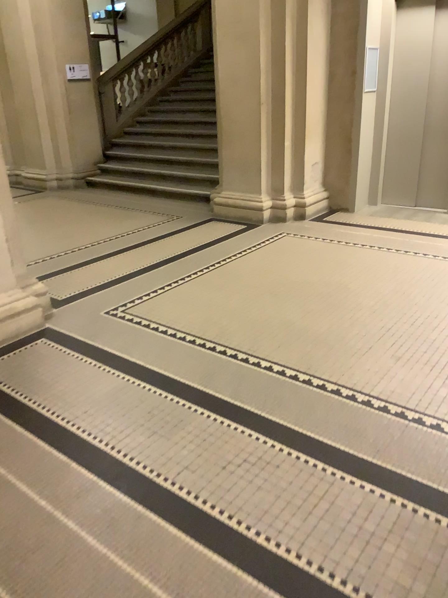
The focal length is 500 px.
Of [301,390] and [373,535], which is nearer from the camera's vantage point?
[373,535]

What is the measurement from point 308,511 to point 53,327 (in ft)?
7.12

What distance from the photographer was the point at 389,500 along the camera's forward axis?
1.83m

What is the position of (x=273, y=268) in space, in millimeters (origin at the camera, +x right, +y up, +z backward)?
(423, 201, -4203)

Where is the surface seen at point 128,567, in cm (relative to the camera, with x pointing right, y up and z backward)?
(-31, -90, -163)

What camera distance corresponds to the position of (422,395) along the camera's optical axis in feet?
7.99

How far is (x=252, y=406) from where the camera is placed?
242cm

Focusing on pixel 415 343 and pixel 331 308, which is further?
pixel 331 308

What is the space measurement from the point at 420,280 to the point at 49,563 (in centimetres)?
317

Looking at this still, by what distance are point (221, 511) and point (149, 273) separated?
266cm

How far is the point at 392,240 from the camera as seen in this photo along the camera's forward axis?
4859 millimetres

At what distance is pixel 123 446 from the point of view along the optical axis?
218 centimetres

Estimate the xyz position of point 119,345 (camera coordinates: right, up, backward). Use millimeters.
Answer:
(-638, -326, -3047)

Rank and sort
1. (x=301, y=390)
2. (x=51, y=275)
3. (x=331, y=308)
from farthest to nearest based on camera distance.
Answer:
1. (x=51, y=275)
2. (x=331, y=308)
3. (x=301, y=390)

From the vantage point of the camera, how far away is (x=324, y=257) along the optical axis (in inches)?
176

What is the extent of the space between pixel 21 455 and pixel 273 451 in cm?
109

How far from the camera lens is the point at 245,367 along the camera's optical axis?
2764mm

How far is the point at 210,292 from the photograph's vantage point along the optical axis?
148 inches

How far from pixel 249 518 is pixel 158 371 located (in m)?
1.14

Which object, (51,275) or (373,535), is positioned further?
(51,275)

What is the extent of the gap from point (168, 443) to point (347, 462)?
769 millimetres

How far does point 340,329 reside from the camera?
313cm

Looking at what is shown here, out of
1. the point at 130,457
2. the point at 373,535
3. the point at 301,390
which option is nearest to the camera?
the point at 373,535
